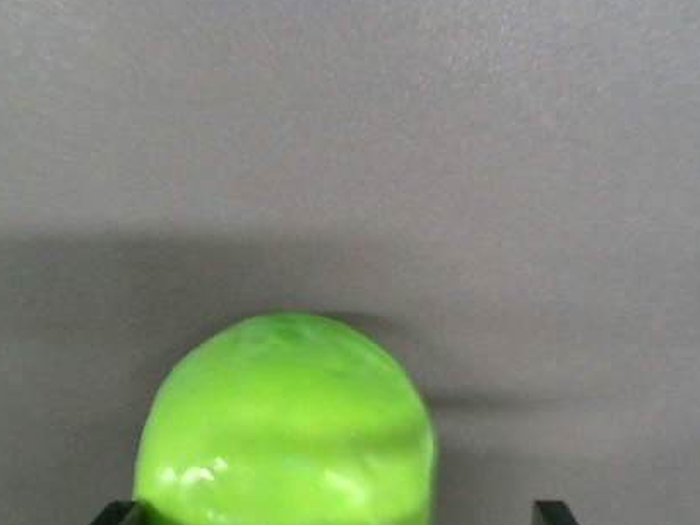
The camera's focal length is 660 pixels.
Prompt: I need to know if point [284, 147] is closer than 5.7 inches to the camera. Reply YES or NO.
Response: NO

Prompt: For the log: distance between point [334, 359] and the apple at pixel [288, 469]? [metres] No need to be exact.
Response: ~0.03 metres

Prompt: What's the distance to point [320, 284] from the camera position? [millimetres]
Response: Depth: 196 millimetres.

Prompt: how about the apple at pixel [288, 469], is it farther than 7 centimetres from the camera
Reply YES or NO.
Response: YES

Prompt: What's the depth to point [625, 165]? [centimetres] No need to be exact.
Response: 19 centimetres, roughly.

